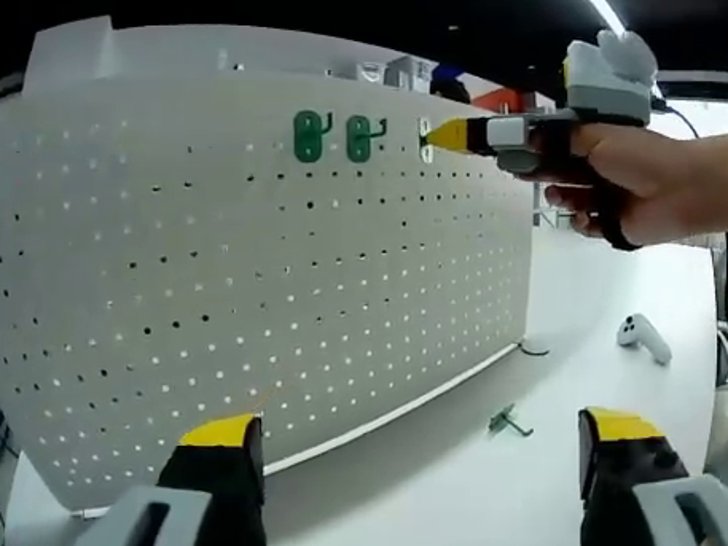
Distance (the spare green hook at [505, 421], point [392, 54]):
141 inches
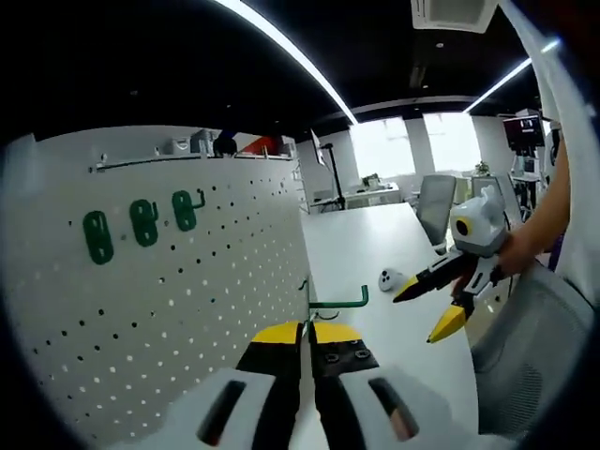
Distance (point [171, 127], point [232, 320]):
127 inches
